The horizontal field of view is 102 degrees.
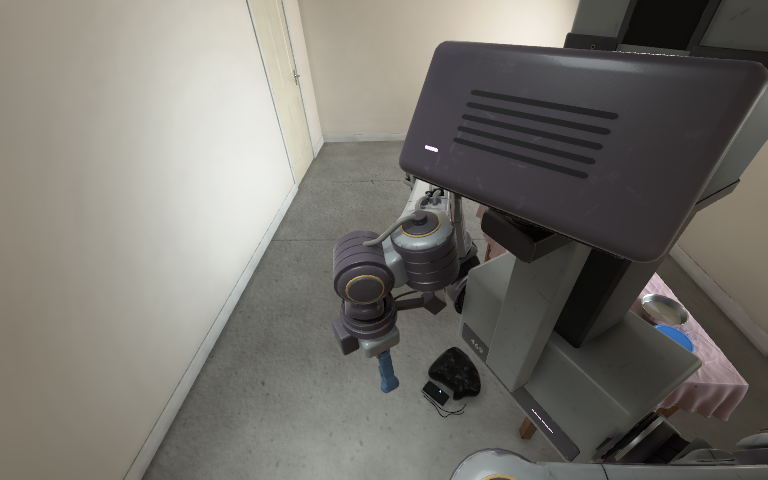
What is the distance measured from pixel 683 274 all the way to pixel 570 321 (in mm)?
2723

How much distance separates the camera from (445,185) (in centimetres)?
23.0

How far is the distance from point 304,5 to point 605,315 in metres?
4.419

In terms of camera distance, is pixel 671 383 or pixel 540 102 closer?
pixel 540 102

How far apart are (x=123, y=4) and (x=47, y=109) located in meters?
0.670

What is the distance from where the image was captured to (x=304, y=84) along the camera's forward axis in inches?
151.00

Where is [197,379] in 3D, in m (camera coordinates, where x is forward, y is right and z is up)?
(1.892, -1.120, -0.838)

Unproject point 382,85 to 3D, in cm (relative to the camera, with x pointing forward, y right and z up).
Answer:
(410.2, -2.0, 201.1)

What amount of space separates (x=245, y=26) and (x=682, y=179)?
122.28 inches

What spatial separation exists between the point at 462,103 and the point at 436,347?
6.346 feet

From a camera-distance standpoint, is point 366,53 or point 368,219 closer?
point 368,219

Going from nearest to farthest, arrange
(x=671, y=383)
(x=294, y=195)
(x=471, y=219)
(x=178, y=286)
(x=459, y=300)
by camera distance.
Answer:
(x=671, y=383)
(x=459, y=300)
(x=178, y=286)
(x=471, y=219)
(x=294, y=195)

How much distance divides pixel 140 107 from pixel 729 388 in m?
2.630

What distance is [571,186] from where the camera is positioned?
0.581 ft

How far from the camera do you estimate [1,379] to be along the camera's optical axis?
39.71 inches

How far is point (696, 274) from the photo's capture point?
225.3 centimetres

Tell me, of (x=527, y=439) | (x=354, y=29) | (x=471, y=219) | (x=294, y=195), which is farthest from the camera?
(x=354, y=29)

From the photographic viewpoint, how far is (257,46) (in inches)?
105.07

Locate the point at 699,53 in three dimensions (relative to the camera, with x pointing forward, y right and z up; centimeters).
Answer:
(21.7, 21.7, 12.8)

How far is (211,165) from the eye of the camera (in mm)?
2062

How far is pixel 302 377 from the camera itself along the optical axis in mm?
1867

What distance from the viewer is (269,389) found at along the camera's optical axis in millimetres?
1822

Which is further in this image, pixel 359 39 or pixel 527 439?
pixel 359 39
